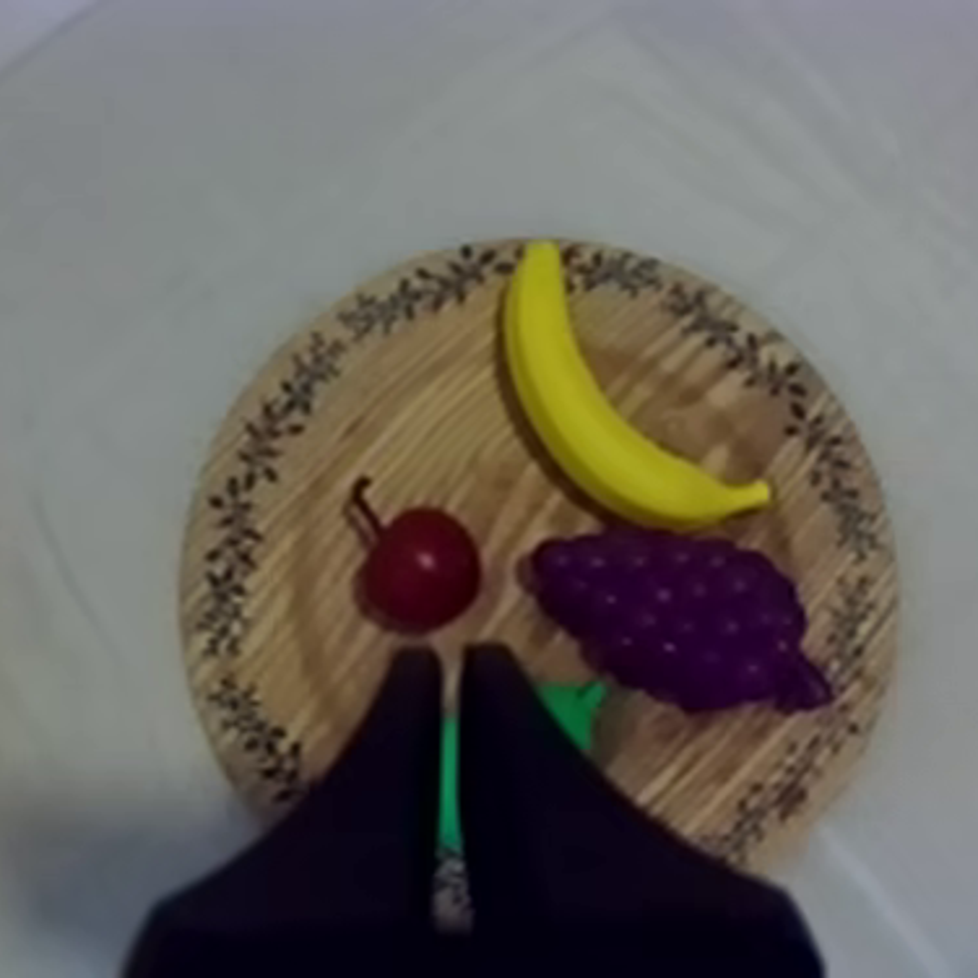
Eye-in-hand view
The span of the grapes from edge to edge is 73 mm.
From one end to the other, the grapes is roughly 116 mm.
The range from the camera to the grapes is 403 mm.
